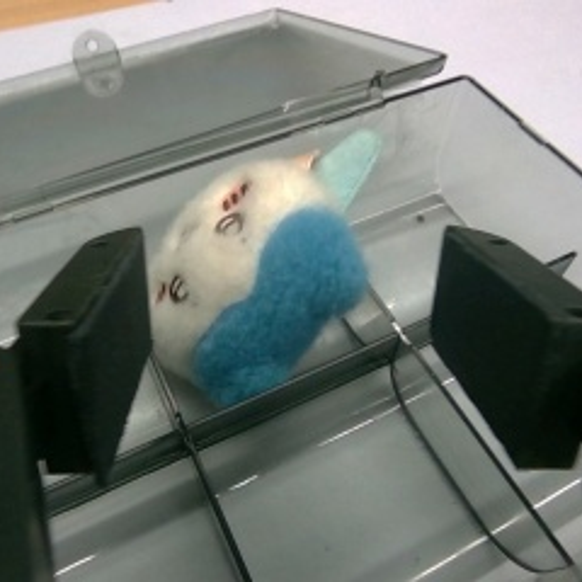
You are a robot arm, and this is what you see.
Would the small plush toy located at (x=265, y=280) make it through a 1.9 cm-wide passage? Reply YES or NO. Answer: NO
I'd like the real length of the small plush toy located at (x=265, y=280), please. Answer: 89 mm
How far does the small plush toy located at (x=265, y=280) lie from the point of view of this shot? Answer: 122 mm
